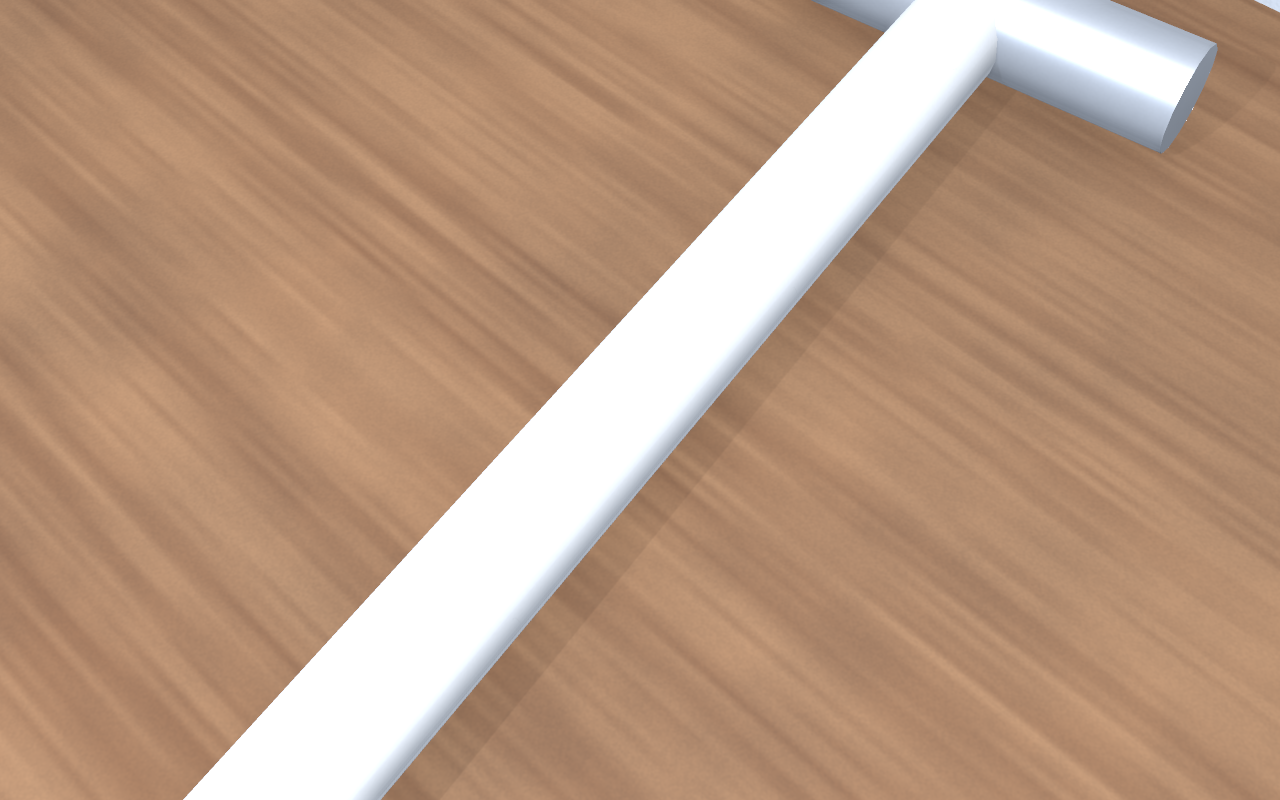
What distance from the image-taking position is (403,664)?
0.847 ft

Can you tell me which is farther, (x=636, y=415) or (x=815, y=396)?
(x=815, y=396)

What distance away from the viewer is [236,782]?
24.6 cm

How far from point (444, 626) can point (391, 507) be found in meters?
0.05

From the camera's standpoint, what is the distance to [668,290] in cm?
30.6

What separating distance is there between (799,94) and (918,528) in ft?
0.41

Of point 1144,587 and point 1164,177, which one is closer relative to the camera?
point 1144,587

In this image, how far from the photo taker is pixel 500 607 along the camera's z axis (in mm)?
269

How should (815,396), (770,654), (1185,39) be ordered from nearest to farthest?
(770,654) → (815,396) → (1185,39)

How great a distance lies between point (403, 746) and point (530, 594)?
35mm

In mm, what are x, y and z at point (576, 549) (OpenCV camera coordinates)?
(-12, 28, 281)

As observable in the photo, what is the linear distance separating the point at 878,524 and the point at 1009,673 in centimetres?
3.9

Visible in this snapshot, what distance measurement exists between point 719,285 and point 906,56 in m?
0.08

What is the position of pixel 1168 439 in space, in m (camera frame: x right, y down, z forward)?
(0.108, 0.008, 0.312)

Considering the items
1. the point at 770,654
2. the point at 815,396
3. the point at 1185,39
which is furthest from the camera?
the point at 1185,39

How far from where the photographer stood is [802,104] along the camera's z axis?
1.217ft

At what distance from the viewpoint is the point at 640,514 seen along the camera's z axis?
304mm

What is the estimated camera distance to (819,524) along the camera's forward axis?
0.30 meters

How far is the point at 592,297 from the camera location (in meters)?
0.34

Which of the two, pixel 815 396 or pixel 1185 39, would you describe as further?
pixel 1185 39

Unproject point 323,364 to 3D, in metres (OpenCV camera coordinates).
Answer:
(-0.068, -0.008, 0.327)

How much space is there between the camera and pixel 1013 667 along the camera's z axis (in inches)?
11.14

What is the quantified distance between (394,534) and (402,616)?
41 millimetres
